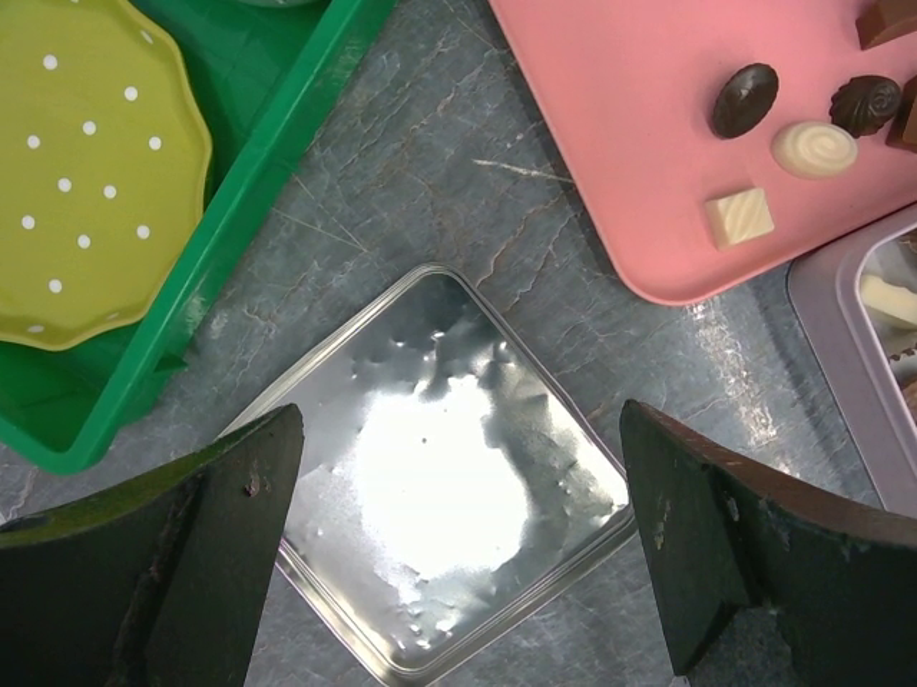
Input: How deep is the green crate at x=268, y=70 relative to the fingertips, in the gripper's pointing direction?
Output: about 0.223 m
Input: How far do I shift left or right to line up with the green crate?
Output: left by 0.104 m
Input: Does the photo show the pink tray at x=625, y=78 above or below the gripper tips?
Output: above
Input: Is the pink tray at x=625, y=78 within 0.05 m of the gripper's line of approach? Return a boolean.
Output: false
